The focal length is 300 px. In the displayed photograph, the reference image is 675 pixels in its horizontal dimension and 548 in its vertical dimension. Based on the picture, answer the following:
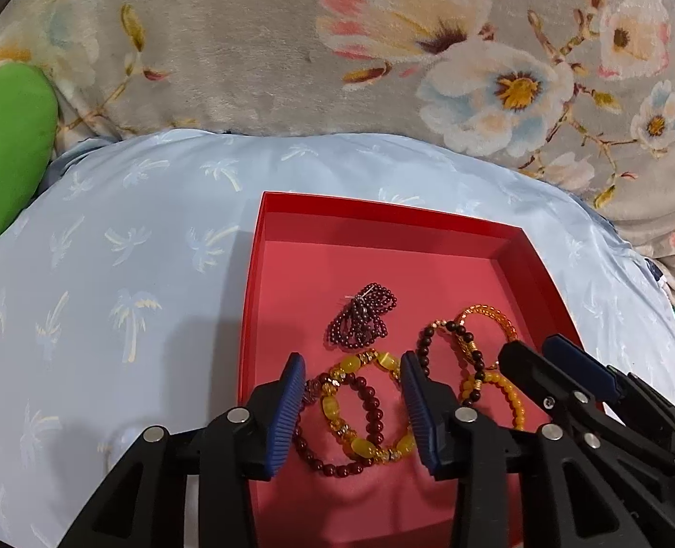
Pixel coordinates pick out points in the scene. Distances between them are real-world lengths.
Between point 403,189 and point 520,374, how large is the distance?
217 millimetres

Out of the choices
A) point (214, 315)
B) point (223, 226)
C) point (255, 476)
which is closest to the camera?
point (255, 476)

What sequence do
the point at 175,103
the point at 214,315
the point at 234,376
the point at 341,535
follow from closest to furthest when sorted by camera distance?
1. the point at 341,535
2. the point at 234,376
3. the point at 214,315
4. the point at 175,103

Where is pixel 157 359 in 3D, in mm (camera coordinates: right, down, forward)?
(-112, 52, 153)

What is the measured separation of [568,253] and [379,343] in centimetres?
29.6

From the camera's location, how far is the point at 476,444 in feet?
0.197

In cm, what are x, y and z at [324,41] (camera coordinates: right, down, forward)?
(-1.7, -24.9, 24.4)

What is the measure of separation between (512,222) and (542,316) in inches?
5.02

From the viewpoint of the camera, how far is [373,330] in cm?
18.7

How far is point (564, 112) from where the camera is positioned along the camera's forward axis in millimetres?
280

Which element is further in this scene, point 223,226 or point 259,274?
point 223,226

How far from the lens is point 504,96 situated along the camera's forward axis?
285 mm

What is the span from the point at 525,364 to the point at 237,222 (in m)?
0.225

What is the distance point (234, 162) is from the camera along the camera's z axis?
27.1 cm

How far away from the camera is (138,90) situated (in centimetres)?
25.5

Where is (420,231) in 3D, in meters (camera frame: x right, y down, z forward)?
(0.069, -0.036, 0.239)

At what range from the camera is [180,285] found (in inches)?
7.38

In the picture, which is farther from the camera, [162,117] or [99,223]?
[162,117]

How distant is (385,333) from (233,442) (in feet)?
0.434

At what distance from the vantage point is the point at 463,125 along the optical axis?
13.40 inches

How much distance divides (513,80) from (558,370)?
35.2 cm

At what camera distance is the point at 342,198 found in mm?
210

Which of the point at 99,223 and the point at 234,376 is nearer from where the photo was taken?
the point at 234,376
